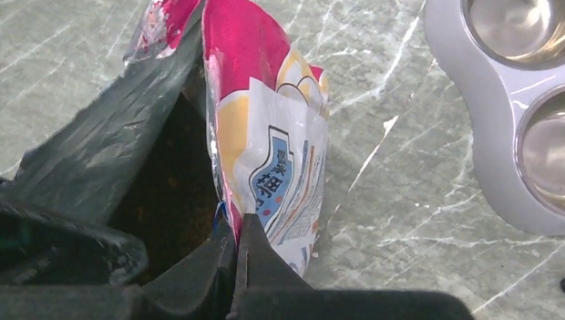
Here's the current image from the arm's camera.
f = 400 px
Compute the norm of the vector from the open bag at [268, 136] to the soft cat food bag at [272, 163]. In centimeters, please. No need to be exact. 1 cm
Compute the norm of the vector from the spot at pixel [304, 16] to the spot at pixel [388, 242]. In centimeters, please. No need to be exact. 26 cm
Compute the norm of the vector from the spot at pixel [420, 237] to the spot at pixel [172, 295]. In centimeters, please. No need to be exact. 40 cm
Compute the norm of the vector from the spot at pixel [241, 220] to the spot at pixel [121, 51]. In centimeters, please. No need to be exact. 39 cm
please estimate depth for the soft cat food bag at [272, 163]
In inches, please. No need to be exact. I'd estimate 6 in.
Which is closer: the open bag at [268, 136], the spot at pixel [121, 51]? Closer: the open bag at [268, 136]
